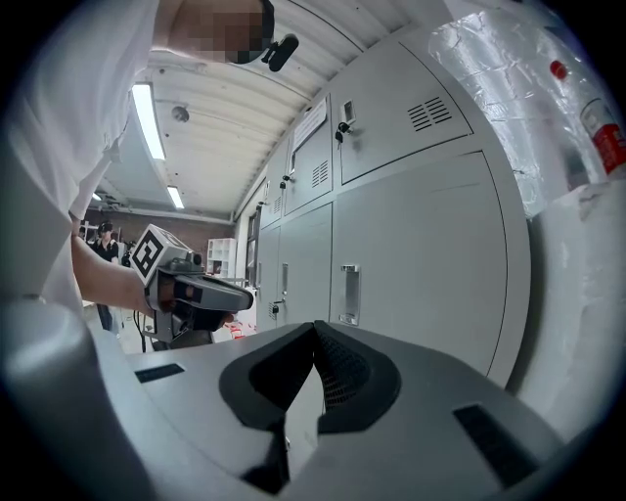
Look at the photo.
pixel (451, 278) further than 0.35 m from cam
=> No
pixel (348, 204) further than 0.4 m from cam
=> No
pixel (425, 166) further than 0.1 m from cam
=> Yes
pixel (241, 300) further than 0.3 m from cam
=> No
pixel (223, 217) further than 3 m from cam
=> Yes
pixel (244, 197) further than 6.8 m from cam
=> No
